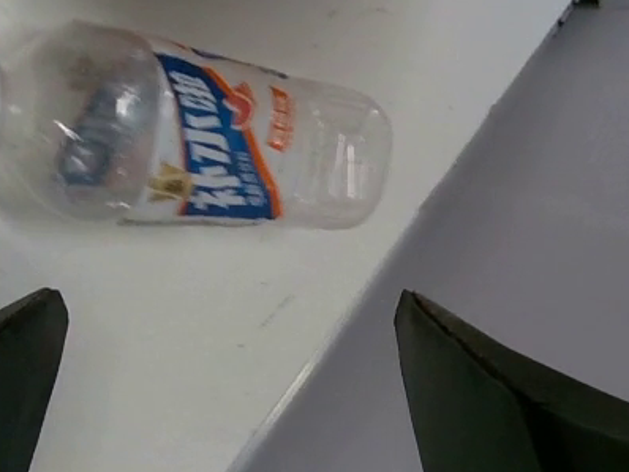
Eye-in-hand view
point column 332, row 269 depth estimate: 15.4 in
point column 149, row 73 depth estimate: 7.3 in
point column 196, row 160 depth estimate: 8.0 in
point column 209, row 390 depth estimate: 13.2 in
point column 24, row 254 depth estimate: 9.2 in
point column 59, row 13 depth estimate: 8.6 in
